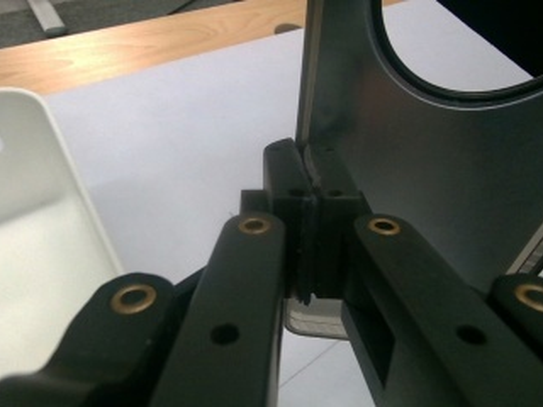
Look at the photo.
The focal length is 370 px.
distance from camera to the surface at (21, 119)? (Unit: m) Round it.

0.21 metres.

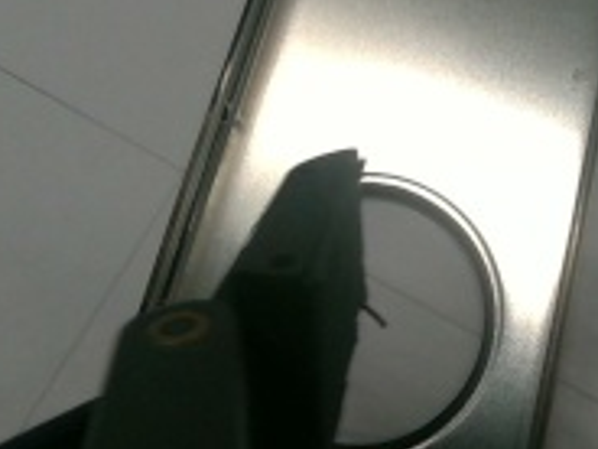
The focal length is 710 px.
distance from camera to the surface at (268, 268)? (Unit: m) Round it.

0.07 metres.

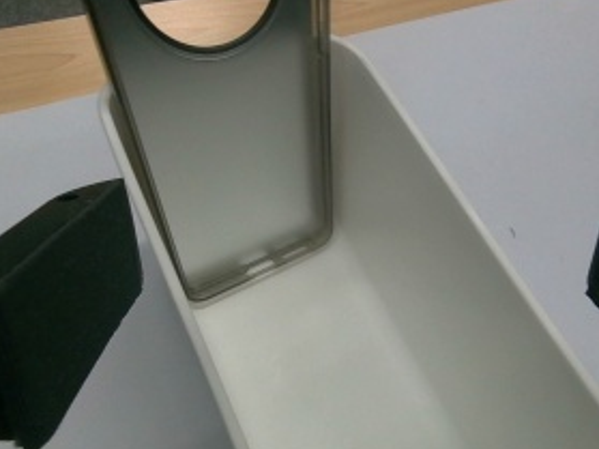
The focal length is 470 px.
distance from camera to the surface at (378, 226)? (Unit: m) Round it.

0.20 metres.

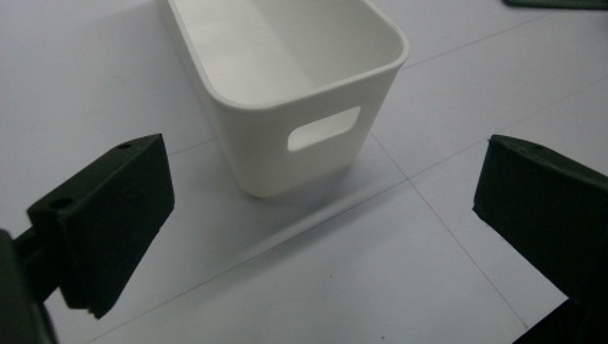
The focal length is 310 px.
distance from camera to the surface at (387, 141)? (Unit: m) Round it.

0.24 metres.

